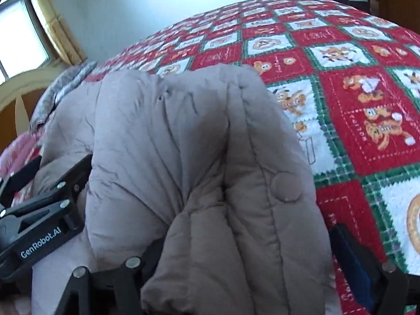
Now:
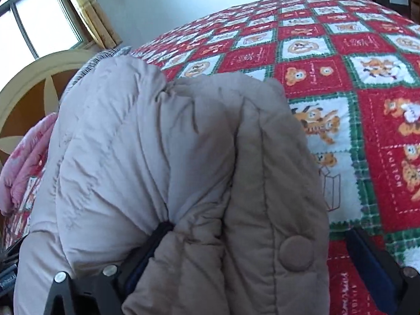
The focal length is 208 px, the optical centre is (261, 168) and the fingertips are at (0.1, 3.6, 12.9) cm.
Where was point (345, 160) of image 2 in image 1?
[314, 126]
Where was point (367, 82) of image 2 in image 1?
[327, 66]
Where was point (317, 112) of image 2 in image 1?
[284, 93]
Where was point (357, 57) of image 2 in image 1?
[316, 47]
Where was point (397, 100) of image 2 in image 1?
[355, 76]
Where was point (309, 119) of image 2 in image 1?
[278, 99]
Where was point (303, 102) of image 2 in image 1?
[271, 87]
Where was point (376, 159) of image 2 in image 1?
[341, 121]
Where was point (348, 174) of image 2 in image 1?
[318, 136]
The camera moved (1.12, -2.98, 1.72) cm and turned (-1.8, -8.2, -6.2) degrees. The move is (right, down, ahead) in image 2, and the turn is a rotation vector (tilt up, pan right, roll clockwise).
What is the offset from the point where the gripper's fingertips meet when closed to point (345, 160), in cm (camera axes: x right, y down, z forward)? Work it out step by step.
Same point in image 1: (314, 126)
Lens distortion: small
With the camera's turn undone = (314, 126) rotated by (1.8, 8.2, 6.2) degrees = (353, 125)
Parallax in y = 125 - 160 = -35 px
Pixels from centre = 125 - 168 = -43 px
Depth = (focal length * move down - pixels from centre * move ahead) / parallax = (208 * (-2.98) - (-43) * 1.72) / (-35) = (-619.84 - (-73.96)) / (-35) = -545.88 / (-35) = 15.6 cm
Right of the camera: about 6.8 cm
Down from the camera: about -0.6 cm
From the fingertips = (right, down, depth) - fingertips = (6.8, -0.6, 15.6) - (0.1, 3.6, 12.9) = (6.7, -4.2, 2.7) cm
If I closed now, would that point be between the fingertips? no
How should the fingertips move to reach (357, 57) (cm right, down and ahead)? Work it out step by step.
Same point in image 1: (316, 47)
Lens distortion: large, but it has little effect on this depth
With the camera's turn undone = (316, 47) rotated by (1.8, 8.2, 6.2) degrees = (365, 40)
Parallax in y = 40 - 57 = -17 px
Pixels from centre = 40 - 168 = -128 px
Depth = (focal length * move down - pixels from centre * move ahead) / parallax = (208 * (-2.98) - (-128) * 1.72) / (-17) = (-619.84 - (-220.16)) / (-17) = -399.68 / (-17) = 23.5 cm
Right of the camera: about 13.3 cm
Down from the camera: about -15.4 cm
From the fingertips = (right, down, depth) - fingertips = (13.3, -15.4, 23.5) - (0.1, 3.6, 12.9) = (13.2, -19.0, 10.6) cm
If I closed now, would that point be between the fingertips? no
